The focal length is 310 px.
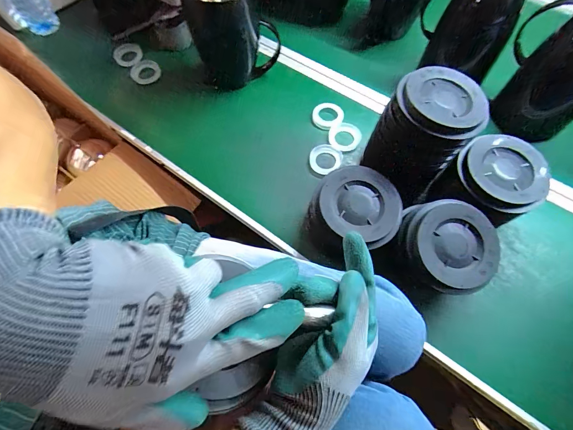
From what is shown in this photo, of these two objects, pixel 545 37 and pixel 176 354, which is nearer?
pixel 176 354

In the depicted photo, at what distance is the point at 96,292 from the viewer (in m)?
0.137

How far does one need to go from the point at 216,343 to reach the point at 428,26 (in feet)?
2.133

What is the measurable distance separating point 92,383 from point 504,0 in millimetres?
719

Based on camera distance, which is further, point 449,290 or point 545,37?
point 545,37

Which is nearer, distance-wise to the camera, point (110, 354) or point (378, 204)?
point (110, 354)

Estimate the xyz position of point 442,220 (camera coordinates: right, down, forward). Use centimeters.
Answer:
(20.7, 0.7, 41.0)

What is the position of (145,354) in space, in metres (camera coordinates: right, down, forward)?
(-0.067, 0.066, 0.147)

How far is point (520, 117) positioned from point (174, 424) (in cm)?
73.6

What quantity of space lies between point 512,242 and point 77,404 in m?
0.568

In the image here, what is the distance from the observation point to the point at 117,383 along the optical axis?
0.145 metres

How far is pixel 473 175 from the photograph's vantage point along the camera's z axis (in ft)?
1.396

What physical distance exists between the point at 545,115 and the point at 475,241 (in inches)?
14.07

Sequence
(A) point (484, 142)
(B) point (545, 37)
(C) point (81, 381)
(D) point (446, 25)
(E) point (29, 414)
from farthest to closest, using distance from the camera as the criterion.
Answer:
(D) point (446, 25), (B) point (545, 37), (A) point (484, 142), (E) point (29, 414), (C) point (81, 381)

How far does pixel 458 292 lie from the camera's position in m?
0.396

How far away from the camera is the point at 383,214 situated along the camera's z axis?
0.426 meters

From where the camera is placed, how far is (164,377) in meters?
0.153

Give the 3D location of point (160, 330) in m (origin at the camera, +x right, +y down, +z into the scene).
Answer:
(-0.061, 0.056, 0.150)

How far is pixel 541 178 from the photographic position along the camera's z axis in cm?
42.6

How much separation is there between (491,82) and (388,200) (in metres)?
0.377

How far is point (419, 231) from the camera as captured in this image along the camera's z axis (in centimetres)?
40.5

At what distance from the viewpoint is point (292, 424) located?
229mm

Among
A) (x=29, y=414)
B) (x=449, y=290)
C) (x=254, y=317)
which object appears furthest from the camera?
(x=449, y=290)
